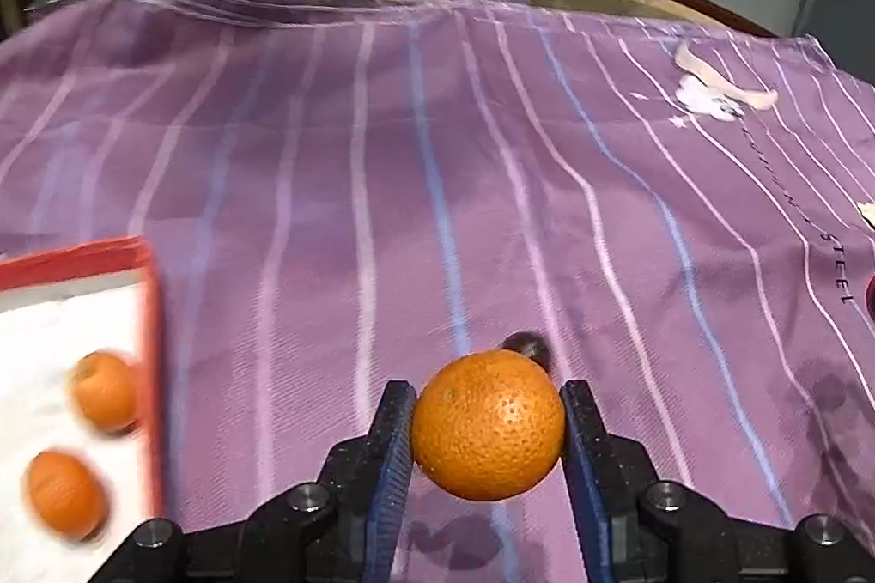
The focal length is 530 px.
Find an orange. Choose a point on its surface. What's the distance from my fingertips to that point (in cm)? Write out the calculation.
Where the fingertips would meet: at (486, 396), depth ≈ 13.1 cm
Orange: at (488, 431), depth ≈ 10.2 cm
Ahead = object depth - fingertip depth = 10.2 - 13.1 = -2.9 cm
Right of the fingertips ≈ 0.0 cm
Down from the fingertips ≈ 0.0 cm
Total distance = √(ahead² + right² + down²) = √((-2.9)² + 0.0² + 0.0²) = 2.9 cm
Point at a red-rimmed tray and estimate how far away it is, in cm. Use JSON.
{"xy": [49, 323], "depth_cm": 20.3}
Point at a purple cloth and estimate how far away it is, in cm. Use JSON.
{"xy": [363, 191], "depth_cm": 28.5}
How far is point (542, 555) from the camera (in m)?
0.17
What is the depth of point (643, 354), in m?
0.24
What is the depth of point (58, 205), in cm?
24.1
